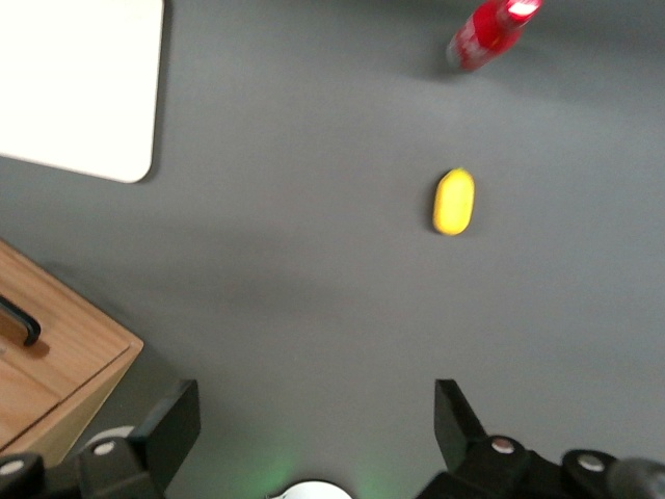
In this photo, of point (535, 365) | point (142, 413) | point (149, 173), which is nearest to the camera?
point (149, 173)

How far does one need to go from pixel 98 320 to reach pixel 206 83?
0.385 m

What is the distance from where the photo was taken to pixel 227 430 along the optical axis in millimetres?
665

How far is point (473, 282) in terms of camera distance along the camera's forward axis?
22.84 inches

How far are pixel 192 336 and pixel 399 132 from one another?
0.434 m

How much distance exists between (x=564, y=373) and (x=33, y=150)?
2.782ft

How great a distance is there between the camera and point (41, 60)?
0.532 m

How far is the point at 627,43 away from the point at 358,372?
0.571 meters

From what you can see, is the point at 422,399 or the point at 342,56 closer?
the point at 342,56

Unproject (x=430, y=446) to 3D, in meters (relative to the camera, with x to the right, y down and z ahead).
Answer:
(0.154, 0.323, 0.654)

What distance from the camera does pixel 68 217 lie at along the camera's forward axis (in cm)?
58.5

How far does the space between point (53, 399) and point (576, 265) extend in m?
0.698

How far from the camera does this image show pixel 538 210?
550 millimetres

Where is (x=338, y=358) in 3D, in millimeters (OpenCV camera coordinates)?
(2, 167, 621)

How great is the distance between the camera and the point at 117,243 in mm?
591

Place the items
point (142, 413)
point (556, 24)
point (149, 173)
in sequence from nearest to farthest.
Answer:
point (556, 24), point (149, 173), point (142, 413)

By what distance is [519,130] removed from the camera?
0.526 metres

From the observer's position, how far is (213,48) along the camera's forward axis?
51.9 centimetres

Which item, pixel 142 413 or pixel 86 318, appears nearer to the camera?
pixel 86 318

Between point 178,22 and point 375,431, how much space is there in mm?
665

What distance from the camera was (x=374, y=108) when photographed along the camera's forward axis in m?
0.528

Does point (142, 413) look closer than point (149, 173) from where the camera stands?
No

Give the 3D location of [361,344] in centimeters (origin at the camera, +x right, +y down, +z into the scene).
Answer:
(3.7, 14.5, 61.3)
